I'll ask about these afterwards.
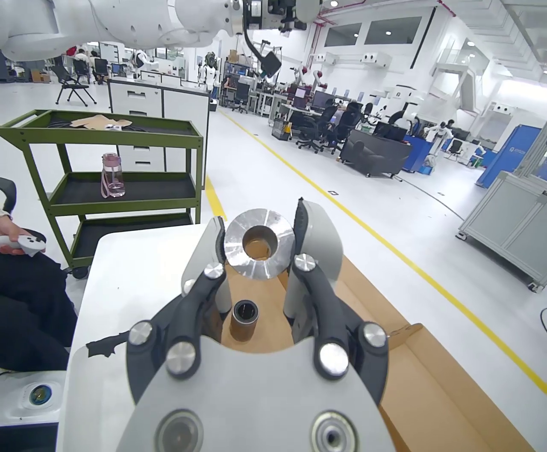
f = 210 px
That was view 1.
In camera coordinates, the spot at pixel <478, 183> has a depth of four hundred twenty-one centimetres.
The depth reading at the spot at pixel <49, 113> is eighty-two centimetres.
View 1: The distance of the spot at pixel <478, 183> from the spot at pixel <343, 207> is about four hundred thirty-seven centimetres.
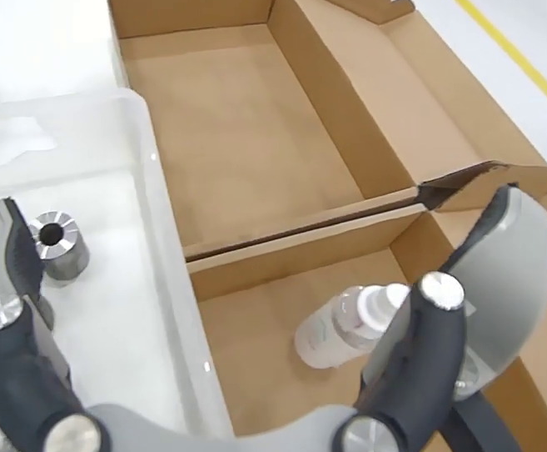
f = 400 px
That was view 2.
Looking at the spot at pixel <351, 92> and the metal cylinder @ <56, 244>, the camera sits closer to the metal cylinder @ <56, 244>.
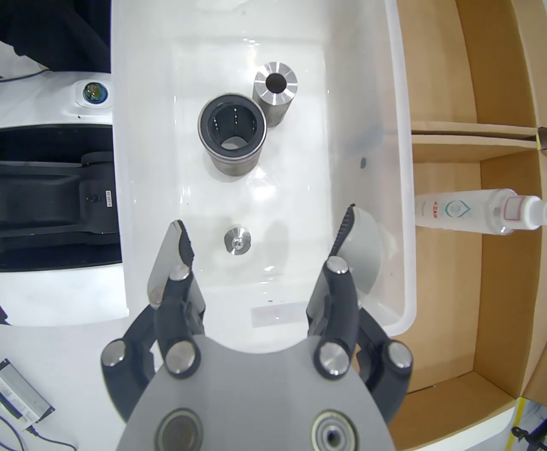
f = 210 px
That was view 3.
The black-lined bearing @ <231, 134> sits twenty-one centimetres from the camera.
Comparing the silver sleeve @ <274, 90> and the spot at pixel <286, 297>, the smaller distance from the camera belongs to the silver sleeve @ <274, 90>.
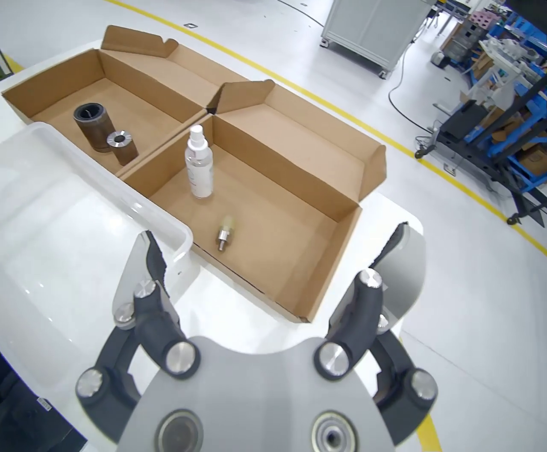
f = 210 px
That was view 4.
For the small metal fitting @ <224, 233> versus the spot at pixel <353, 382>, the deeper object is the small metal fitting @ <224, 233>.
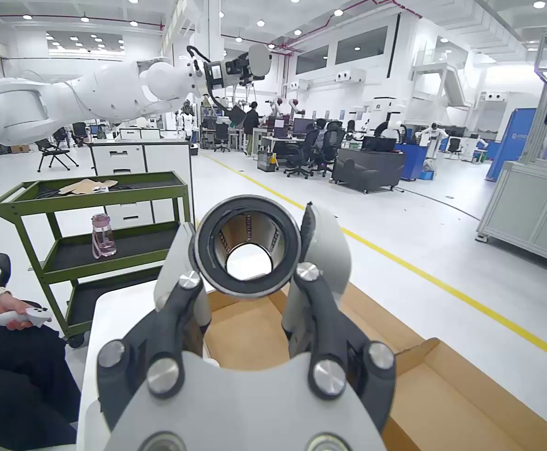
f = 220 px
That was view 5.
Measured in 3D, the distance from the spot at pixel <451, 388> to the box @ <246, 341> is forty-two centimetres.
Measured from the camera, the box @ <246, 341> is forty-nine centimetres away.
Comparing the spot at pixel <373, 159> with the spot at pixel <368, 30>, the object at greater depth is the spot at pixel <368, 30>.
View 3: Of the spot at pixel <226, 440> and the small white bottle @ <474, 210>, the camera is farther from the small white bottle @ <474, 210>.
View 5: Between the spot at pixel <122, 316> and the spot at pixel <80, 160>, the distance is four hundred ninety-seven centimetres.
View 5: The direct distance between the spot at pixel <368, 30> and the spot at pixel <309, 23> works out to one hundred fifty-five centimetres.
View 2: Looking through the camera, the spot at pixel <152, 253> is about thirty-four centimetres away.
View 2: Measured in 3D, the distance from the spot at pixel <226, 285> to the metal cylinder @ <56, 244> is thirteen centimetres.
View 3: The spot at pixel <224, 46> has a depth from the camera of twenty-one centimetres.
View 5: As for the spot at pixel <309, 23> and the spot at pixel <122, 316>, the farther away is the spot at pixel <309, 23>.
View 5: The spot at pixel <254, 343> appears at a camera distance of forty-nine centimetres.
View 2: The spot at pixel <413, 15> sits fifty-seven centimetres from the camera.
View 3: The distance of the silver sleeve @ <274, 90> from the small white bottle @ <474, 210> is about twenty centimetres.
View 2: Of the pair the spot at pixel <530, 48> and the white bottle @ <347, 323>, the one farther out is the spot at pixel <530, 48>.
